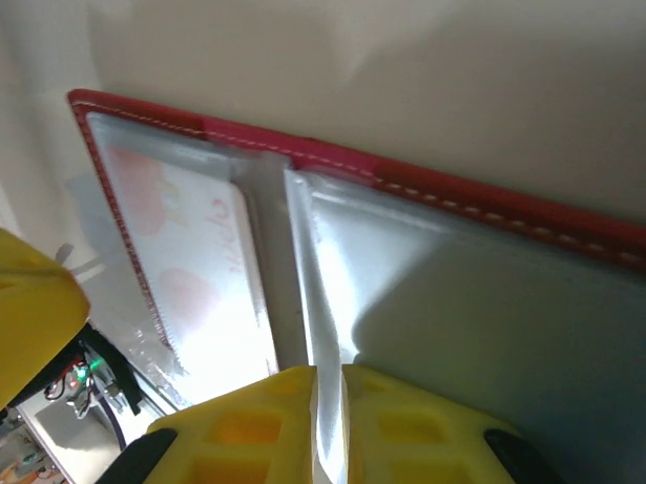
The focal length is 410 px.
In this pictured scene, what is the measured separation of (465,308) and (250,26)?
0.188 feet

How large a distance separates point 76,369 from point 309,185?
1.178ft

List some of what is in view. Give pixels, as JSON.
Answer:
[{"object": "clear sleeve page", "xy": [325, 301]}]

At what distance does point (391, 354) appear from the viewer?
0.08 meters

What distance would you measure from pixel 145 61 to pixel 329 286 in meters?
0.07

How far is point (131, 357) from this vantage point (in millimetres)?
264

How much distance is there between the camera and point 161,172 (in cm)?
10.0

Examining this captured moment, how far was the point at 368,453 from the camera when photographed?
58 millimetres

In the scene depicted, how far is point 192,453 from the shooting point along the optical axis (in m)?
0.06

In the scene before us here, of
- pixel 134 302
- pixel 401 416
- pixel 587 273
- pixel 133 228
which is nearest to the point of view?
pixel 587 273

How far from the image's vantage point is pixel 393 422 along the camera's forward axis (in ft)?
0.23

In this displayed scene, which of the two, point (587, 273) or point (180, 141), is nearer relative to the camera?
point (587, 273)

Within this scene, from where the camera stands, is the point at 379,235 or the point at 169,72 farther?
the point at 169,72

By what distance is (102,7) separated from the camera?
0.310 feet

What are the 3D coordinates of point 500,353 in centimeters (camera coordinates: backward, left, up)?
(-6.3, -2.7, -1.7)

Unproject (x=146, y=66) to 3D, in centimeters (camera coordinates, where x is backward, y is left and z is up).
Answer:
(-9.4, 4.1, 4.0)

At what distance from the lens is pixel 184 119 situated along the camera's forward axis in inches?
3.57
